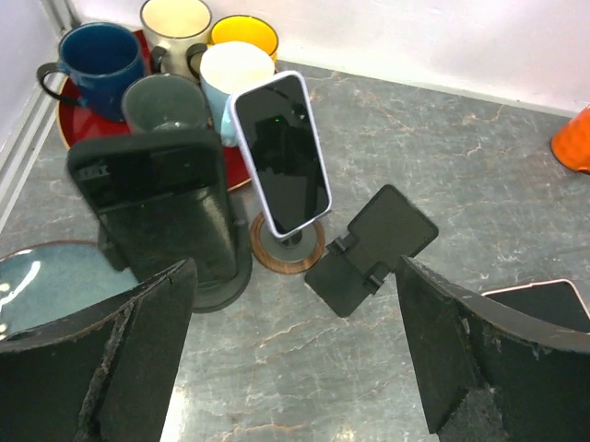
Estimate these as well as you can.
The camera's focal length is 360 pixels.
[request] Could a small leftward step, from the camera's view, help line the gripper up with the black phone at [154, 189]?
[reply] yes
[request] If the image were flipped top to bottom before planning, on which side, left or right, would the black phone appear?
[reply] left
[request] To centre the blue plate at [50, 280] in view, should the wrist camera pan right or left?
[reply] left
